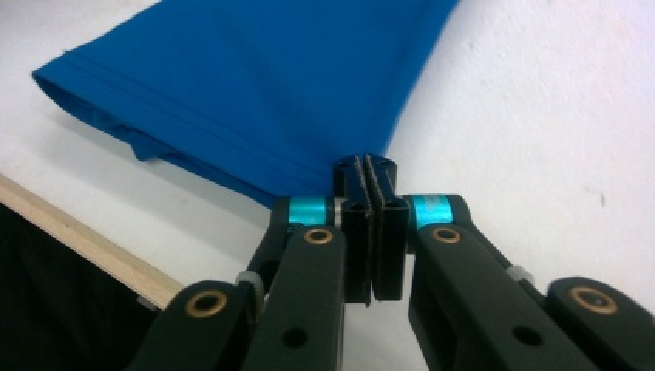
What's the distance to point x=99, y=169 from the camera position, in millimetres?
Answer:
157 mm.
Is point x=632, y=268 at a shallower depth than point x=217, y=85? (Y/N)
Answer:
Y.
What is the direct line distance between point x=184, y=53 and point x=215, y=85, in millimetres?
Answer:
32 mm.
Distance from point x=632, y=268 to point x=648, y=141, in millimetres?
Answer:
60 mm.
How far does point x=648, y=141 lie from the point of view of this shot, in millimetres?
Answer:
140 mm.
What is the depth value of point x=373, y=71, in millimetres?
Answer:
168 mm.
